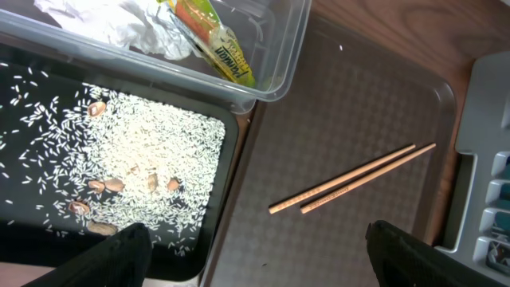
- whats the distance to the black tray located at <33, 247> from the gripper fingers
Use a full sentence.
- From the end effector fingertips to the black tray located at <33, 247> it is 28.5 cm.
